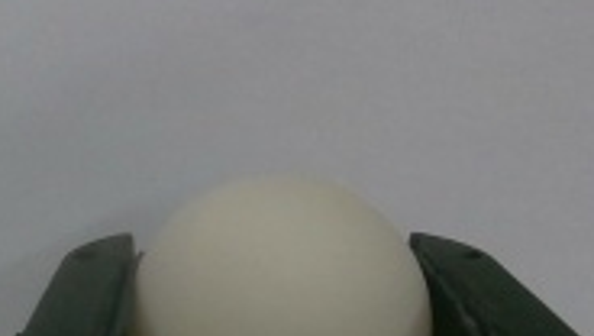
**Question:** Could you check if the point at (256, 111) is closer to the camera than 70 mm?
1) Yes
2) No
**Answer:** 2

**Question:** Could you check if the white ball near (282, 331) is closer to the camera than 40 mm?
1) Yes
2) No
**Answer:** 2

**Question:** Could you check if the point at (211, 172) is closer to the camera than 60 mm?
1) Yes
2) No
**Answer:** 2

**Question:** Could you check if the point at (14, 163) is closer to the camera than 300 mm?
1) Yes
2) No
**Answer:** 1

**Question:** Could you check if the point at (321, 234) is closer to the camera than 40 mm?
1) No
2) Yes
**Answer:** 1

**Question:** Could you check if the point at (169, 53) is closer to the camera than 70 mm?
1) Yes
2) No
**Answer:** 2

